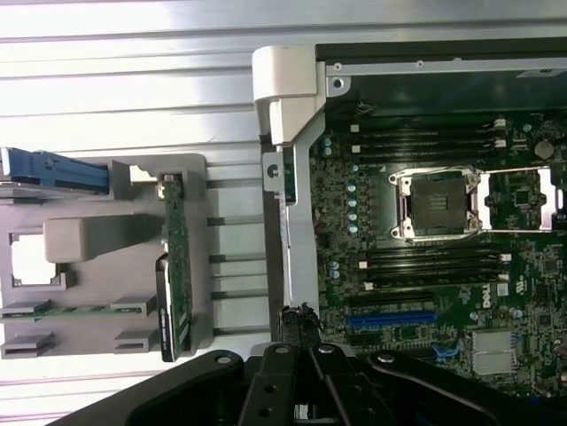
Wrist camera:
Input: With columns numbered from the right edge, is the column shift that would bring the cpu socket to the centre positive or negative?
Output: positive
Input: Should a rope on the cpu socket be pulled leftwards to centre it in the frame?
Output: yes
